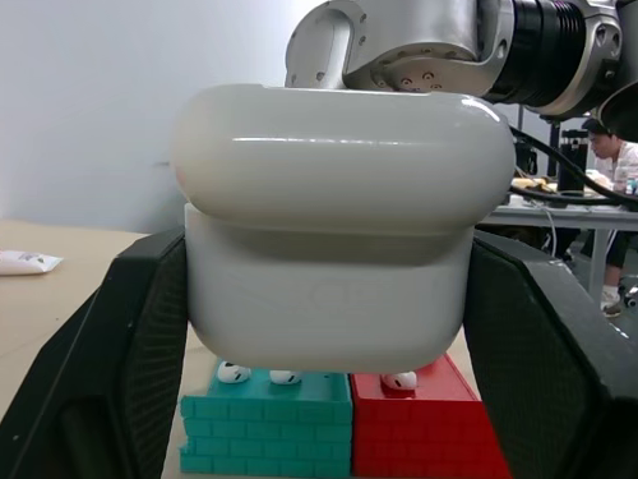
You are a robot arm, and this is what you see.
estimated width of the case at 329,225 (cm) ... 5.0
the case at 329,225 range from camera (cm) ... 7.8
